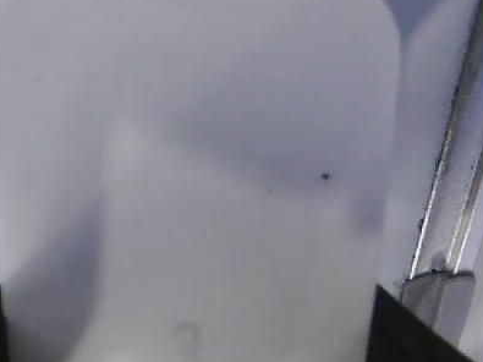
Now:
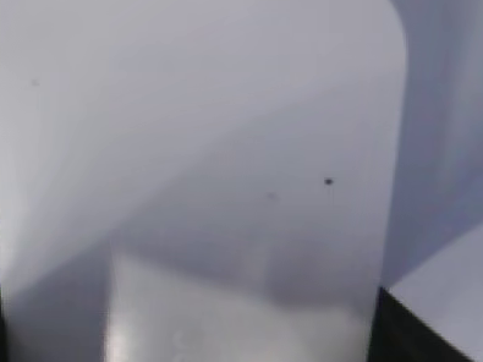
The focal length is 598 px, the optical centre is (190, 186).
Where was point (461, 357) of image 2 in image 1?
on the gripper
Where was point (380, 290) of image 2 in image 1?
on the gripper
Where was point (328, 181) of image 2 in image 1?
moved
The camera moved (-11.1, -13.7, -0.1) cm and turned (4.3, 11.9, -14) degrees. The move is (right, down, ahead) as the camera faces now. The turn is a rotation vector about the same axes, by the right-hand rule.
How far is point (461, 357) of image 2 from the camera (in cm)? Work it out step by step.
Same point in image 1: it moves with the camera, so can't triangulate
Estimated depth ~ 8.7 cm
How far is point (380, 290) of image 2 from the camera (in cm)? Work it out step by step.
Same point in image 1: it moves with the camera, so can't triangulate
Estimated depth ~ 10.6 cm
